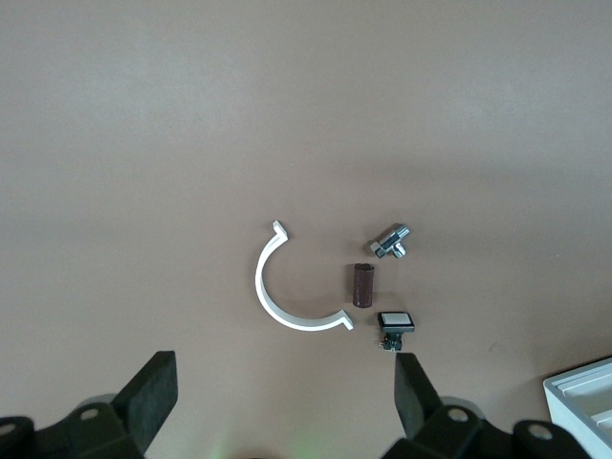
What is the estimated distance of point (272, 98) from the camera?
0.486 m

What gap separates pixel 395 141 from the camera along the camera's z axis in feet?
1.663

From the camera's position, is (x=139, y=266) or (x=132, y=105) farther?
(x=139, y=266)

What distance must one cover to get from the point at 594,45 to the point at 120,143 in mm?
639

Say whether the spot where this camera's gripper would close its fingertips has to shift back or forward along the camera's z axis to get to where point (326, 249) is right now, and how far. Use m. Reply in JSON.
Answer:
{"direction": "forward", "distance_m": 0.384}

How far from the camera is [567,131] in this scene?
0.511m

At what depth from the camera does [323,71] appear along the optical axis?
0.478 metres

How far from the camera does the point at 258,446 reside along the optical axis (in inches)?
25.48

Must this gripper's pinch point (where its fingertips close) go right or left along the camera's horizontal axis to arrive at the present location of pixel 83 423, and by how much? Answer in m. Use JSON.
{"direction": "left", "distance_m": 0.053}

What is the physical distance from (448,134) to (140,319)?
53.2cm

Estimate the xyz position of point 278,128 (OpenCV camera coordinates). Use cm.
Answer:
(-4.1, -14.1, 49.7)

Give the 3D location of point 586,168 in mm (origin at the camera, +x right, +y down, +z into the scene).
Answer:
(399, -93, 527)

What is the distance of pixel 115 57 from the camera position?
466 millimetres

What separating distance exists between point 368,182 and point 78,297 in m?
0.466

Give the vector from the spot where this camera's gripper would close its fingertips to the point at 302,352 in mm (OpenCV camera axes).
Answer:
(0, 129, 432)

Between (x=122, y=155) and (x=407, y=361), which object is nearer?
(x=407, y=361)

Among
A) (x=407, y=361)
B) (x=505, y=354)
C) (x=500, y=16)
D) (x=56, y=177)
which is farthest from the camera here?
(x=505, y=354)

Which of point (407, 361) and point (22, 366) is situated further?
point (22, 366)

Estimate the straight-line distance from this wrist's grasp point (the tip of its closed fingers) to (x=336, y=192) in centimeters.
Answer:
38.3

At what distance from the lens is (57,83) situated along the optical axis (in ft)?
1.548

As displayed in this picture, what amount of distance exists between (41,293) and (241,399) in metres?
0.351

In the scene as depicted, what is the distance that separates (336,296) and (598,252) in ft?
1.342

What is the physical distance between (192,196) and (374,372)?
0.402 metres

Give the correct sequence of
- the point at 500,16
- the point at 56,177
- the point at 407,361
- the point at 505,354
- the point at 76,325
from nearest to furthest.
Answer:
the point at 407,361 < the point at 500,16 < the point at 56,177 < the point at 76,325 < the point at 505,354

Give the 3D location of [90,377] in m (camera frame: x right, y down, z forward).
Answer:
(-0.355, 0.234, 0.597)

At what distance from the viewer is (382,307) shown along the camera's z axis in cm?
57.9

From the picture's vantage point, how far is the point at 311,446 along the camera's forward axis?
651mm
